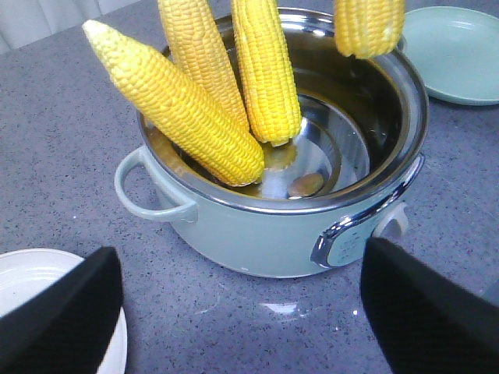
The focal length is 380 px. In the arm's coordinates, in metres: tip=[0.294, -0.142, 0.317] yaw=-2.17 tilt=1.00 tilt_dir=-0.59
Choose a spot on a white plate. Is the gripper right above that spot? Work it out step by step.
White plate: pixel (28, 270)
Where the gripper would land: below the picture
Gap right in the picture ≈ -0.198 m
Gap up in the picture ≈ 0.088 m
Picture right, in the arm's axes = (cos(yaw), sin(yaw)) = (cos(-2.17), sin(-2.17)) = (-0.564, -0.826)
Picture up, in the arm's axes = (-sin(yaw), cos(yaw)) = (0.826, -0.564)
Move = gap right × picture right + gap up × picture up = -0.198 × (-0.564, -0.826) + 0.088 × (0.826, -0.564) = (0.184, 0.114) m
Target = tip + move = (0.294, -0.142) + (0.184, 0.114) = (0.478, -0.028) m
Length of the move = √(0.184² + 0.114²) = 0.216 m
Lined up (within 0.02 m)? 0.216 ≥ 0.02, so no
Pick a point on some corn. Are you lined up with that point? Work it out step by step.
Corn: pixel (184, 112)
Where the gripper would land: below the picture
Gap right in the picture ≈ -0.041 m
Gap up in the picture ≈ 0.155 m
Picture right, in the arm's axes = (cos(yaw), sin(yaw)) = (cos(-2.17), sin(-2.17)) = (-0.564, -0.826)
Picture up, in the arm's axes = (-sin(yaw), cos(yaw)) = (0.826, -0.564)
Move = gap right × picture right + gap up × picture up = -0.041 × (-0.564, -0.826) + 0.155 × (0.826, -0.564) = (0.151, -0.054) m
Target = tip + move = (0.294, -0.142) + (0.151, -0.054) = (0.445, -0.196) m
Length of the move = √(0.151² + (-0.054)²) = 0.160 m
Lined up (within 0.02 m)? 0.160 ≥ 0.02, so no
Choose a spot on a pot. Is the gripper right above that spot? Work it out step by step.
Pot: pixel (359, 140)
Where the gripper would land: below the picture
Gap right in the picture ≈ 0.121 m
Gap up in the picture ≈ 0.205 m
Picture right, in the arm's axes = (cos(yaw), sin(yaw)) = (cos(-2.17), sin(-2.17)) = (-0.564, -0.826)
Picture up, in the arm's axes = (-sin(yaw), cos(yaw)) = (0.826, -0.564)
Move = gap right × picture right + gap up × picture up = 0.121 × (-0.564, -0.826) + 0.205 × (0.826, -0.564) = (0.101, -0.216) m
Target = tip + move = (0.294, -0.142) + (0.101, -0.216) = (0.395, -0.358) m
Length of the move = √(0.101² + (-0.216)²) = 0.238 m
Lined up (within 0.02 m)? 0.238 ≥ 0.02, so no
